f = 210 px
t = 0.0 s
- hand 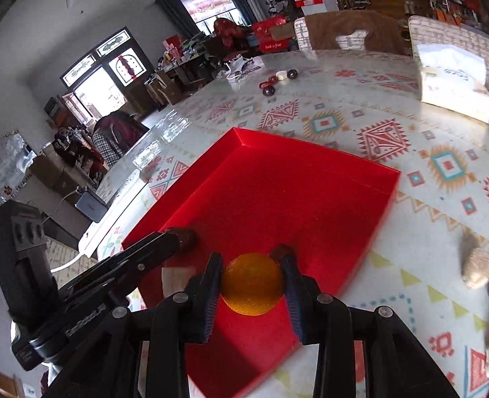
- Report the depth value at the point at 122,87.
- The camera is separated from the point at 122,87 by 3.703 m.
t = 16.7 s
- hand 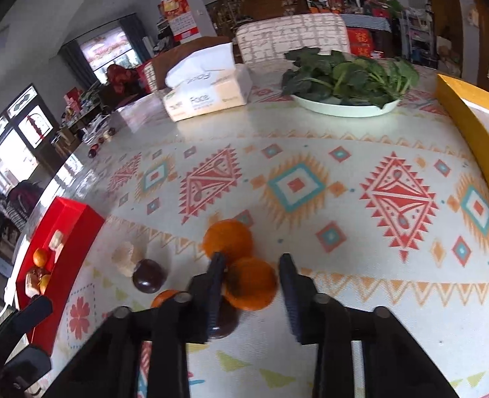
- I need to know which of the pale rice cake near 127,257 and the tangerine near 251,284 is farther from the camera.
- Given the pale rice cake near 127,257 and the tangerine near 251,284, the farther one from the lens is the pale rice cake.
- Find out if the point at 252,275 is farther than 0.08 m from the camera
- yes
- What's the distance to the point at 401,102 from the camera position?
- Judging by eye, the point at 401,102 is 0.205 m from the camera.
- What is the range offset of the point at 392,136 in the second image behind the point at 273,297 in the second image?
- The distance from the camera to the point at 392,136 in the second image minus the distance to the point at 273,297 in the second image comes out to 0.066 m.
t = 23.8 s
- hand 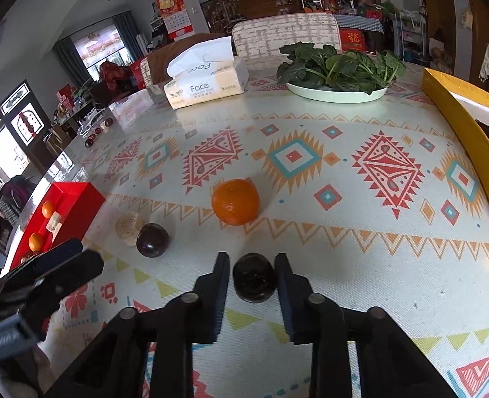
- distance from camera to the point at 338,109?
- The point at 338,109 appears at a camera distance of 0.221 m.
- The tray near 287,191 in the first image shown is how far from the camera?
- Measured from the camera, the tray near 287,191 in the first image shown is 0.216 m away.
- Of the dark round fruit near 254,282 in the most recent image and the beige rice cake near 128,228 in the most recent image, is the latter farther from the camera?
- yes
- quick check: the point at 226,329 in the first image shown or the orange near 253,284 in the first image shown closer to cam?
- Looking at the point at 226,329 in the first image shown and the orange near 253,284 in the first image shown, the camera sits closer to the orange near 253,284 in the first image shown.
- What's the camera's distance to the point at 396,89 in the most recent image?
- The distance between the camera and the point at 396,89 in the most recent image comes out to 0.231 m.
